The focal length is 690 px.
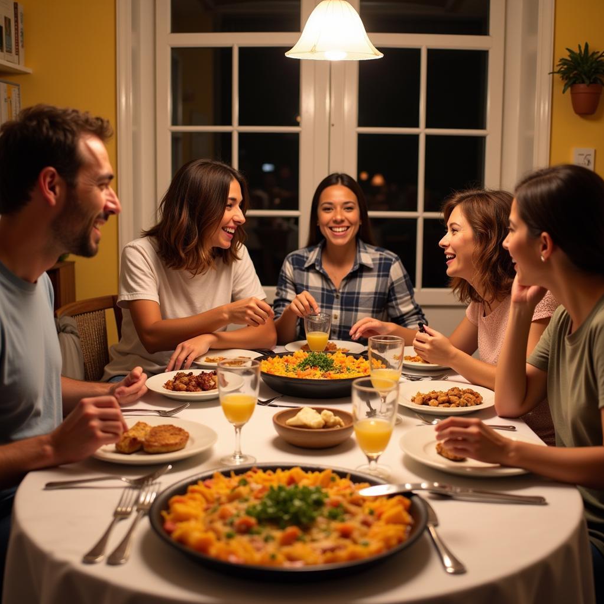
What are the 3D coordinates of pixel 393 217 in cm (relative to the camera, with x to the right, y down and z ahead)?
(55, -51, 415)

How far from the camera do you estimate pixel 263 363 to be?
6.60 ft

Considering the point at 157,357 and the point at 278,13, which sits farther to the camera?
the point at 278,13

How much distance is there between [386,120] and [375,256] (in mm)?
1250

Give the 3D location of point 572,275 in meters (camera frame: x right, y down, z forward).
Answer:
(0.60, -0.06, 1.52)

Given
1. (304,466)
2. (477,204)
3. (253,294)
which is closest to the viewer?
(304,466)

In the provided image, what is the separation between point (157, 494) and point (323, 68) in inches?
130

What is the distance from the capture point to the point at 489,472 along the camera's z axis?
4.12ft

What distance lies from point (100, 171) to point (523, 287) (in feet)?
3.44

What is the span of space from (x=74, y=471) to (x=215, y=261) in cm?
156

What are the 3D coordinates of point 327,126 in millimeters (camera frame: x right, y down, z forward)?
(149, -1026, 4042)

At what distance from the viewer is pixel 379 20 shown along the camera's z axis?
4.01 metres

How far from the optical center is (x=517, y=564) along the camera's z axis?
3.16ft

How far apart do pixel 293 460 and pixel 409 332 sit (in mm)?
1410

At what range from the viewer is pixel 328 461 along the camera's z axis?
4.51 feet

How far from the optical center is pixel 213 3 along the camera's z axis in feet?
13.2

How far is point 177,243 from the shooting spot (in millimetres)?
2580

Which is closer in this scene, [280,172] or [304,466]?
[304,466]

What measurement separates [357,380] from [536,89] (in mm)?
3087

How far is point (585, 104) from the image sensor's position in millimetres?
3751

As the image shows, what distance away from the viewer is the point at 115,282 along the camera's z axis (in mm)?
3940

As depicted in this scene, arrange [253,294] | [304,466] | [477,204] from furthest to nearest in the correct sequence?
[253,294]
[477,204]
[304,466]

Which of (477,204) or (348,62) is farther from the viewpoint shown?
(348,62)
